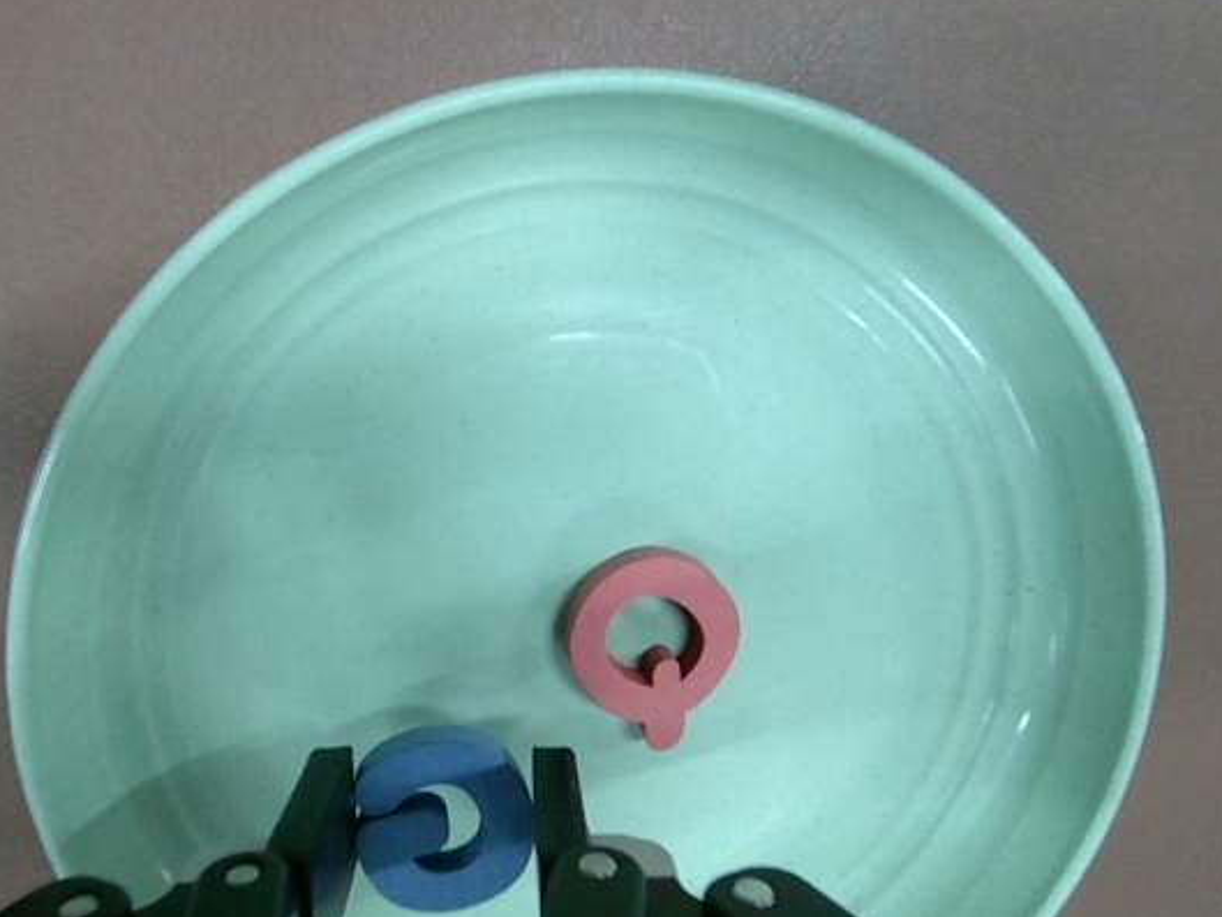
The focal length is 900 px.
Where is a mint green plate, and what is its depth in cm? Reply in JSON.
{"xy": [562, 259], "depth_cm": 15.9}
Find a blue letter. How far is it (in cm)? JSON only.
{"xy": [442, 818], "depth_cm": 15.0}
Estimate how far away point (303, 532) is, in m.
0.165
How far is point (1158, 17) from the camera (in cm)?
16.3
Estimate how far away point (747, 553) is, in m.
0.174
